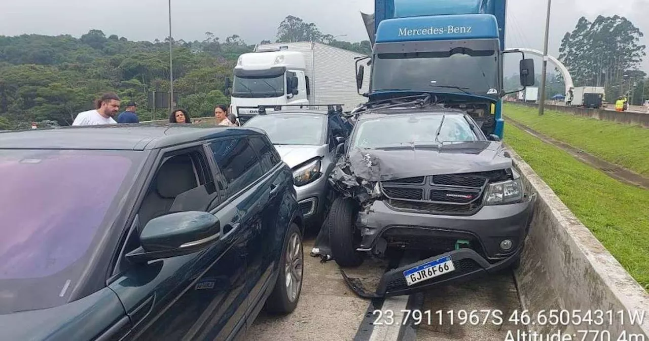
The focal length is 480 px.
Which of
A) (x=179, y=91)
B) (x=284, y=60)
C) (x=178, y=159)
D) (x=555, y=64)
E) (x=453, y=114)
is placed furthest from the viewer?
(x=555, y=64)

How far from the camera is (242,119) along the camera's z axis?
49.7 feet

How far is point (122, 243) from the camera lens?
2.08 meters

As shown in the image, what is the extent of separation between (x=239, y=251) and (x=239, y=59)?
16.0m

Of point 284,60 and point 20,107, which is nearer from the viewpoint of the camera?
point 284,60

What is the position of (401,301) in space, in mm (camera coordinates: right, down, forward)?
(695, 1177, 4289)

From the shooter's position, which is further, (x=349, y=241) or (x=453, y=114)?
(x=453, y=114)

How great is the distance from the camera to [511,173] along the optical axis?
448 cm

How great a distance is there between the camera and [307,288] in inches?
182

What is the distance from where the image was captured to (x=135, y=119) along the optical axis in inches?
299

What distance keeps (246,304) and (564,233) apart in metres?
2.59

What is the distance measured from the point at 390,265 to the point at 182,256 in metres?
3.27

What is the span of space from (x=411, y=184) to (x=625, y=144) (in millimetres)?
17028

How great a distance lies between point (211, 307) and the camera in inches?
97.5

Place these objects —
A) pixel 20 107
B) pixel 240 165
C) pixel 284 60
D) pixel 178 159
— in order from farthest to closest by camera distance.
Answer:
pixel 20 107 > pixel 284 60 > pixel 240 165 > pixel 178 159

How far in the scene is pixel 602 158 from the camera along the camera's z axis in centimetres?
1766

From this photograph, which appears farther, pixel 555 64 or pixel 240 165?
pixel 555 64

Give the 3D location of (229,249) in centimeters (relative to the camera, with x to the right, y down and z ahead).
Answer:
(-55, 46, 279)

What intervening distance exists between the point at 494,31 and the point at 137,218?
828cm

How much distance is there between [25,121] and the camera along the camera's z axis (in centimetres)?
2044

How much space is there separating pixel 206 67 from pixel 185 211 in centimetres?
4717

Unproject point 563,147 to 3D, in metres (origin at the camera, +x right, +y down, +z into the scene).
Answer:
(11.41, -1.10, 22.84)

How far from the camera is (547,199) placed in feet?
16.6
